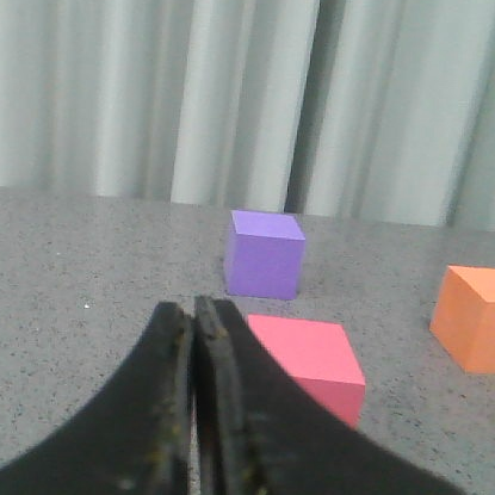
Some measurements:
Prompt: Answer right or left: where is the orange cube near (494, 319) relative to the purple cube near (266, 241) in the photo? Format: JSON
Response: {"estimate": "right"}

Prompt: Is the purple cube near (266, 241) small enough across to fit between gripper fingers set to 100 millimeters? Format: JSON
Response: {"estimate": true}

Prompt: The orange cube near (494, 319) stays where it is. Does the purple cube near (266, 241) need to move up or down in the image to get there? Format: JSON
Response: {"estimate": "down"}

